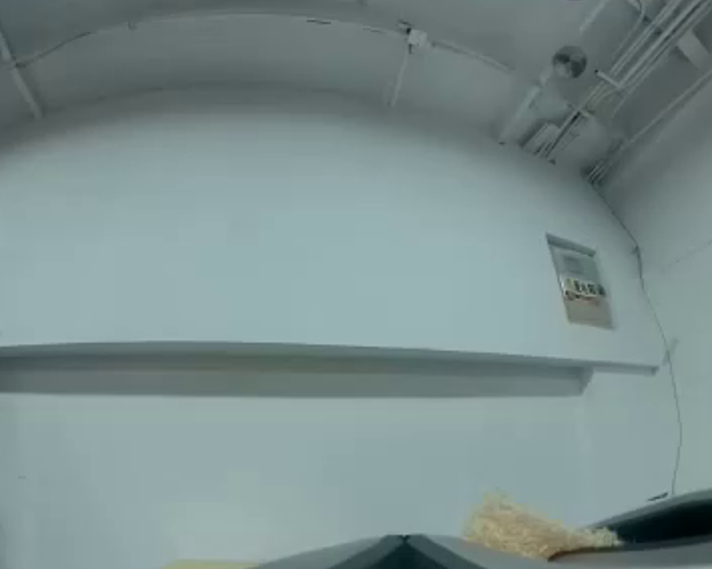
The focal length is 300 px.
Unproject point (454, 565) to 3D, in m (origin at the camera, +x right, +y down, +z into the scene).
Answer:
(0.026, 0.076, 0.057)

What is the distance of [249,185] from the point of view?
1.206m

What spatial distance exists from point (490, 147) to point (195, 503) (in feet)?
6.906

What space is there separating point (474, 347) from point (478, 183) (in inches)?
32.97

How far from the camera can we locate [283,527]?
30.67 inches

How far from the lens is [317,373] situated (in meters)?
1.041

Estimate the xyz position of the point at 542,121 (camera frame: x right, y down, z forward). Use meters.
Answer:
(1.021, -1.013, 1.579)

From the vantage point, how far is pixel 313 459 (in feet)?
2.955

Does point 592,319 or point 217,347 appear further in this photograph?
point 592,319

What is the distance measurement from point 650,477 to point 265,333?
6.418 ft

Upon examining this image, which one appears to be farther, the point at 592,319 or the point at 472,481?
the point at 592,319

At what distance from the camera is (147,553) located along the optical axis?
0.665 m

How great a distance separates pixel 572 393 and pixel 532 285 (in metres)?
0.565

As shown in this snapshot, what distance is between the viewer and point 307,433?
940mm

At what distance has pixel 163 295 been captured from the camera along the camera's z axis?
958mm

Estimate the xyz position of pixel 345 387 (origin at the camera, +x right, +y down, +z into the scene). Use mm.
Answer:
(-40, 361, 1030)

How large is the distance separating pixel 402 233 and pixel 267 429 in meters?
0.875

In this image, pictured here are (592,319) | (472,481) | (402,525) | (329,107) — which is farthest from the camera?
(329,107)

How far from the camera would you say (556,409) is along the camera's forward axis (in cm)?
110.4

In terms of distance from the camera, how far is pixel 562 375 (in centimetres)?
118.7

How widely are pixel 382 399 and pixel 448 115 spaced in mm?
1533

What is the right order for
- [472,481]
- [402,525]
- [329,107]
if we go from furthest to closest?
[329,107] → [472,481] → [402,525]

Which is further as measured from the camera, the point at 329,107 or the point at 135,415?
the point at 329,107
